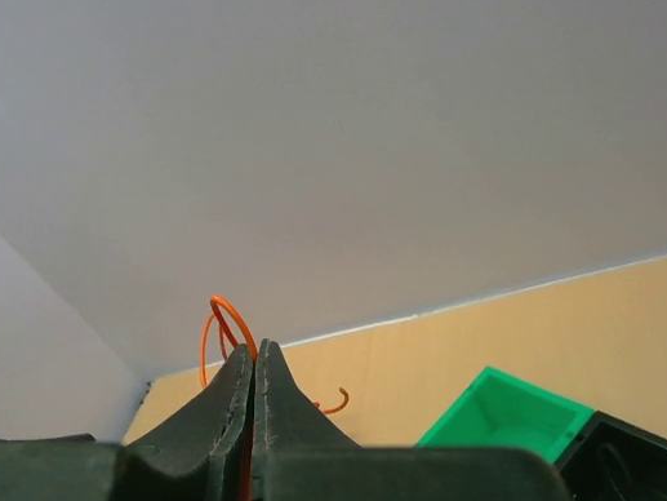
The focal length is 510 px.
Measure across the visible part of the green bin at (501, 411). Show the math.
Physical size ≈ 12.6 cm
Edges: (451, 406), (586, 423)
Size in the image = sqrt((586 - 451)^2 + (423 - 406)^2) = 136 px
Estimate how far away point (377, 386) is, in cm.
73.3
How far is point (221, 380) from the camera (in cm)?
11.1
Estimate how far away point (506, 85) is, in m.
0.564
